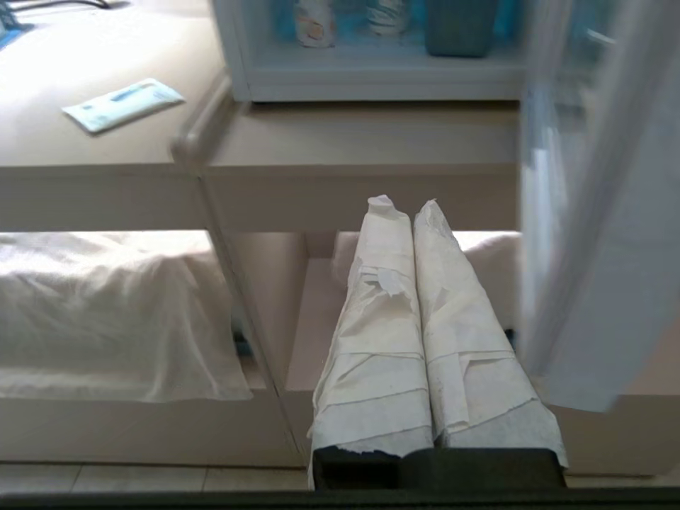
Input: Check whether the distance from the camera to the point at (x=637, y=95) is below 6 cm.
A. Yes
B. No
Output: B.
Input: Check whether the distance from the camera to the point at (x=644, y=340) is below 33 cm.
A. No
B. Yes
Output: B.
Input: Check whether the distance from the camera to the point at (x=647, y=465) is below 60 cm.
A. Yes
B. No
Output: B.
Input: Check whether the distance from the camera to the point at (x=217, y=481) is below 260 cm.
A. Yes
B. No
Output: A.
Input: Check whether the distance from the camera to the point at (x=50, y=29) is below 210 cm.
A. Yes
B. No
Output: A.
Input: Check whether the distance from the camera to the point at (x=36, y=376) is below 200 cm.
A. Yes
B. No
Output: A.
